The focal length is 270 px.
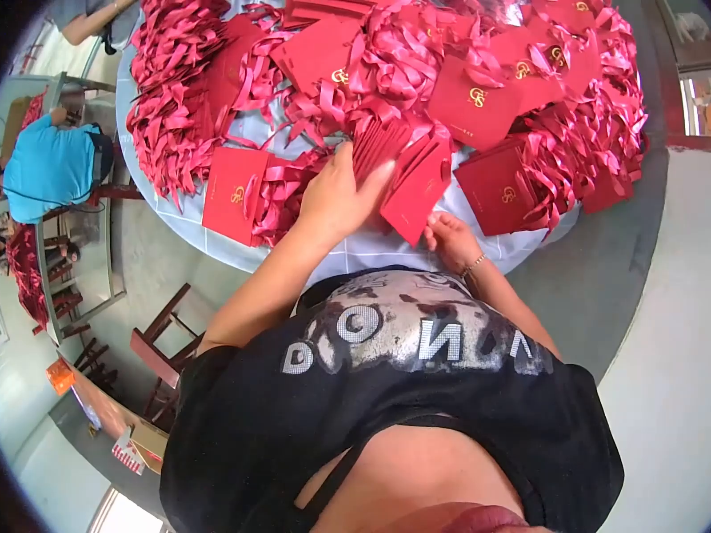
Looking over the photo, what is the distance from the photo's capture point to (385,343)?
175mm

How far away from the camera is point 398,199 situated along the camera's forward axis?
13.90 inches

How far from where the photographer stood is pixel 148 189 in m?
0.504

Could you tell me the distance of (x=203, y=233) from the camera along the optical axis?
0.517 m

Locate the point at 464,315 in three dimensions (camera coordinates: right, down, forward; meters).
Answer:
(0.081, 0.037, 0.190)

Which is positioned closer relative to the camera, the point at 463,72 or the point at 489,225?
the point at 463,72

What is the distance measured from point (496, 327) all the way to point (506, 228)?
314 mm

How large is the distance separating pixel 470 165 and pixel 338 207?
0.289 metres

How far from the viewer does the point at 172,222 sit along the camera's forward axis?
517 millimetres

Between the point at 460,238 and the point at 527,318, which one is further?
the point at 460,238

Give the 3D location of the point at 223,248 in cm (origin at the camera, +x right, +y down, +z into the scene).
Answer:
(-27.7, -3.8, 52.4)

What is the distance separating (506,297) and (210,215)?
0.501m

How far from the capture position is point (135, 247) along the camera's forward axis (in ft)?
4.628

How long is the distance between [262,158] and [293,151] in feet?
0.426

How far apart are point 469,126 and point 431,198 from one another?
14.8 centimetres

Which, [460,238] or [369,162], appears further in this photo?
[460,238]

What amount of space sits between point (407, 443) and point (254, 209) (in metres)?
0.341

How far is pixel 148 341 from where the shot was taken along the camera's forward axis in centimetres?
98.0

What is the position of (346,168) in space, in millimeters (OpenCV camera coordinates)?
(-12, -115, 309)

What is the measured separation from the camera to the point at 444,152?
35.6 centimetres

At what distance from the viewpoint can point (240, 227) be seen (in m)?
0.386
